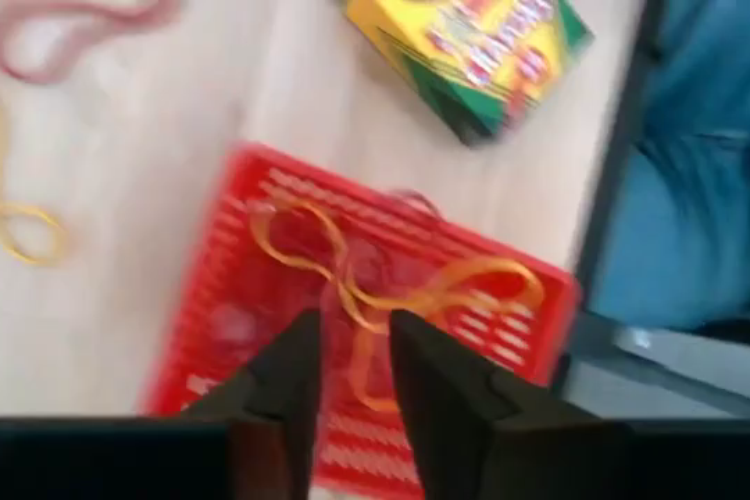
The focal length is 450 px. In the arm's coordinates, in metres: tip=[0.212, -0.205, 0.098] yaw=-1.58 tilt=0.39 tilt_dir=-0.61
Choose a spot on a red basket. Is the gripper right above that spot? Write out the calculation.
Red basket: at (217, 347)
Spot straight below the gripper: (287, 287)
Gap right in the picture: about -0.033 m
Gap up in the picture: about -0.027 m
Picture right, in the arm's axes = (cos(yaw), sin(yaw)) = (cos(-1.58), sin(-1.58)) = (-0.009, -1.000)
Picture up, in the arm's axes = (-sin(yaw), cos(yaw)) = (1.000, -0.009)
Move = gap right * picture right + gap up * picture up = -0.033 * (-0.009, -1.000) + (-0.027) * (1.000, -0.009) = (-0.027, 0.033) m
Target = tip + move = (0.212, -0.205) + (-0.027, 0.033) = (0.185, -0.172) m
Distance to move = sqrt((-0.027)^2 + 0.033^2) = 0.043 m
Lined up (within 0.02 m)? 0.043 >= 0.02, so no
